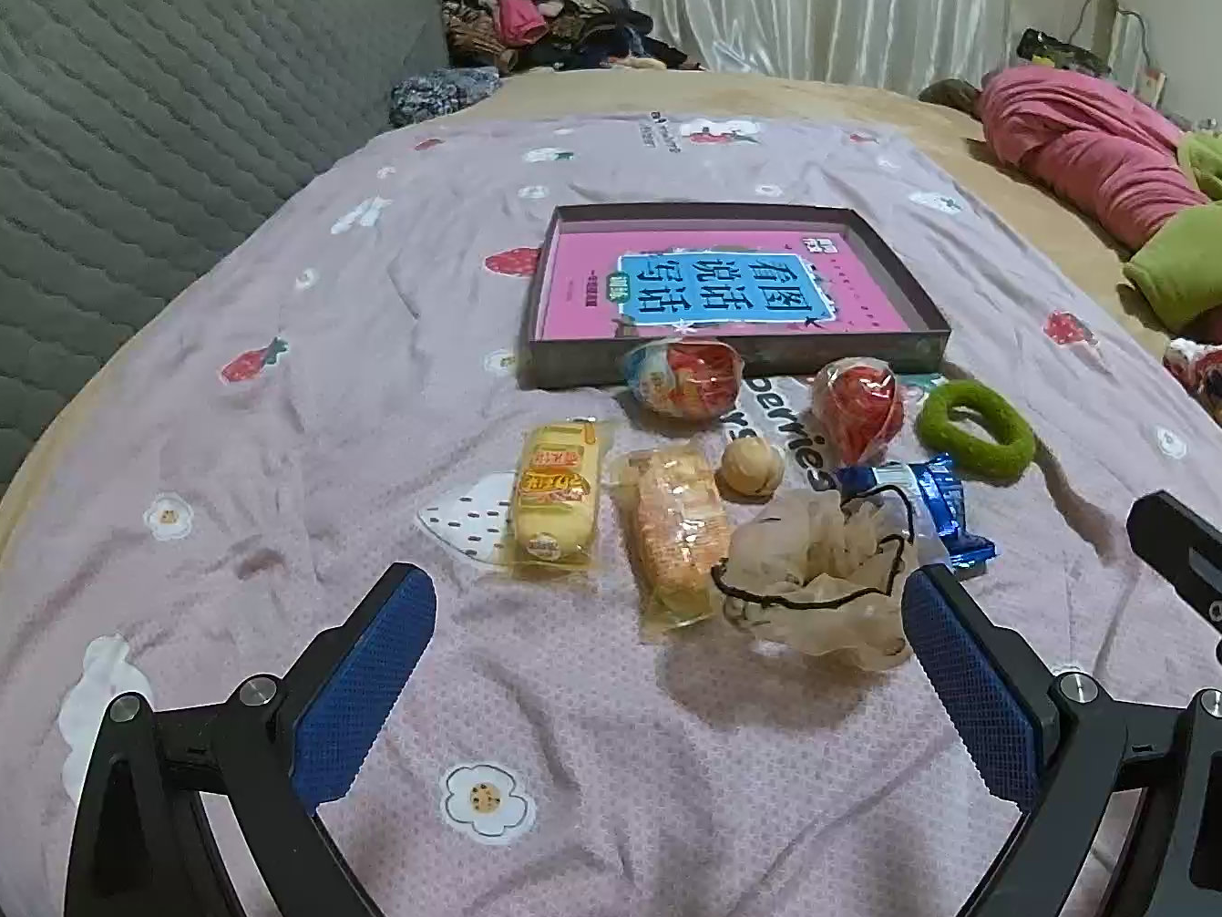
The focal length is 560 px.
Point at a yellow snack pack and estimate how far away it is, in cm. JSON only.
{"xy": [553, 503], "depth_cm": 25.3}
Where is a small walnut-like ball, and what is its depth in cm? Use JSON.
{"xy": [751, 470], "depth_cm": 28.5}
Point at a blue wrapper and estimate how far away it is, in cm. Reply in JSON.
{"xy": [933, 487], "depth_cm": 26.4}
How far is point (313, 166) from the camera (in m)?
0.79
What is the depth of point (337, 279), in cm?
46.0
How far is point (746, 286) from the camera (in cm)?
46.7
